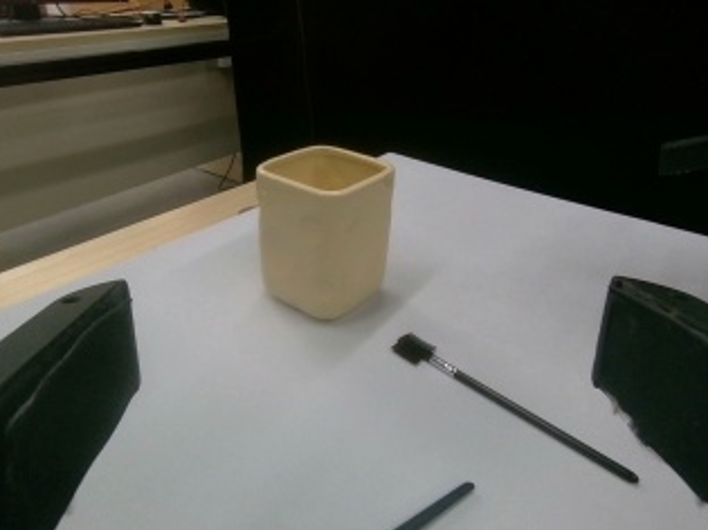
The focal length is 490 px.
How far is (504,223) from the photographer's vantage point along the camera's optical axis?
54.4cm

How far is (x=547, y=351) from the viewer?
0.365 metres

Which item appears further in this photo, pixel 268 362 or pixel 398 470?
pixel 268 362

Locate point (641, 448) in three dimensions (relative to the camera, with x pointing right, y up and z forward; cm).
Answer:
(16.7, -10.7, 29.6)

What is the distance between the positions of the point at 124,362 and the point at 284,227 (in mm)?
268

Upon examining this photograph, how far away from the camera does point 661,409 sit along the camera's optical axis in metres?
0.080

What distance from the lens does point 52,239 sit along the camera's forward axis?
1.436 meters

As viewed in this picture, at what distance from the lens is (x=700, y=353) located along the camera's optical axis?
0.240ft

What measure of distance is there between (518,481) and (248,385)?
168 mm

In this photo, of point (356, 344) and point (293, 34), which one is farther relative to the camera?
point (293, 34)

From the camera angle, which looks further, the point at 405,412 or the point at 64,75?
the point at 64,75

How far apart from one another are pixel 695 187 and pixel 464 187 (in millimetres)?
516

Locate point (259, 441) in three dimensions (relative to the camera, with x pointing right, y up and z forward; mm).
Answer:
(-55, -102, 278)

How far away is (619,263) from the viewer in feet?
1.583

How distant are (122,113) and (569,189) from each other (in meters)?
1.274

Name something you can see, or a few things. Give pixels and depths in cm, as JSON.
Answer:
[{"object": "cup", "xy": [324, 230], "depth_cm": 32.9}]

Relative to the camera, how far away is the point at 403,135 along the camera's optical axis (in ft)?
4.077

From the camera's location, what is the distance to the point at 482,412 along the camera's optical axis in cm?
31.0
